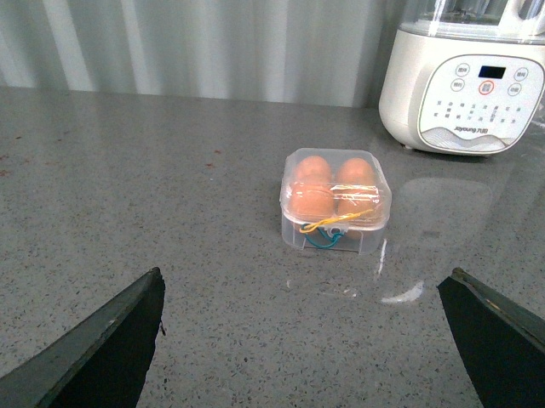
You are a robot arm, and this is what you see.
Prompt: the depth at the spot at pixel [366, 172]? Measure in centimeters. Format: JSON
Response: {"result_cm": 32.6}

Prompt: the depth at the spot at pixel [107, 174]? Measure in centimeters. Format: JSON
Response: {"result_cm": 43.4}

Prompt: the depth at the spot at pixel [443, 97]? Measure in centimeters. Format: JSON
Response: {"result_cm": 46.2}

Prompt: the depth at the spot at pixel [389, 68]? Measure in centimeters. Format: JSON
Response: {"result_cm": 55.6}

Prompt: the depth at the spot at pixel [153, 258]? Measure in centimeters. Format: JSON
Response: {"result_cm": 30.3}

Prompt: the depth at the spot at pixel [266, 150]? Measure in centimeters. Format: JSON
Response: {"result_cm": 52.2}

